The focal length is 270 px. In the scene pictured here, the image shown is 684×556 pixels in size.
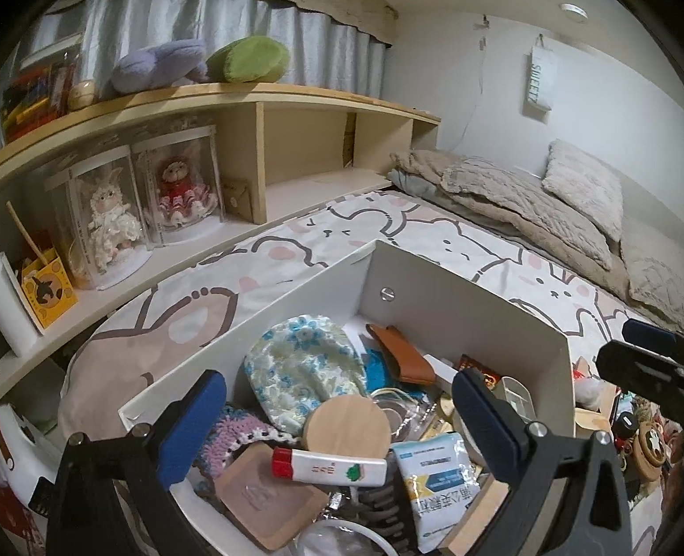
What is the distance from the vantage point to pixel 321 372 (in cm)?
21.1

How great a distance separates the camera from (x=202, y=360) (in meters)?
0.152

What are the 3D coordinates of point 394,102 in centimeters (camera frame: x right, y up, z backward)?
(27.6, 91.6, -117.5)

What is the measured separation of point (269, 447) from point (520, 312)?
277mm

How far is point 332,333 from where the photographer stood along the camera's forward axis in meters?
0.217

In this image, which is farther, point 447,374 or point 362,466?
point 447,374

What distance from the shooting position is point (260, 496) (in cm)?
13.7

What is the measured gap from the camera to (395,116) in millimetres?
893

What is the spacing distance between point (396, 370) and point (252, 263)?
283mm

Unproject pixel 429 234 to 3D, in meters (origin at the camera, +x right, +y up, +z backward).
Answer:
(0.221, 0.110, -0.651)

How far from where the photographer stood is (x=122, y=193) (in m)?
0.342

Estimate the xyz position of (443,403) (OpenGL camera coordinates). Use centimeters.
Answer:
(10.6, -12.8, -24.4)

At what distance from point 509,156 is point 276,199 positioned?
3.439ft

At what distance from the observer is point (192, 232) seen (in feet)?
1.532

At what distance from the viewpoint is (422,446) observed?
0.175 metres

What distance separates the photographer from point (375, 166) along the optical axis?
40.80 inches

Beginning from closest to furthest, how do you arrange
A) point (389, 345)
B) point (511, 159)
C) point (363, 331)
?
point (389, 345) < point (363, 331) < point (511, 159)

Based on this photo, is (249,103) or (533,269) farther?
(533,269)

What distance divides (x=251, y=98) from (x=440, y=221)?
0.580 metres

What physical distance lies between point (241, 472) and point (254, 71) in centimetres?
50.4

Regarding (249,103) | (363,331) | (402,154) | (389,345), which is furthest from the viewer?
(402,154)

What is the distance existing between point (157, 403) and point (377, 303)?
11.20 inches
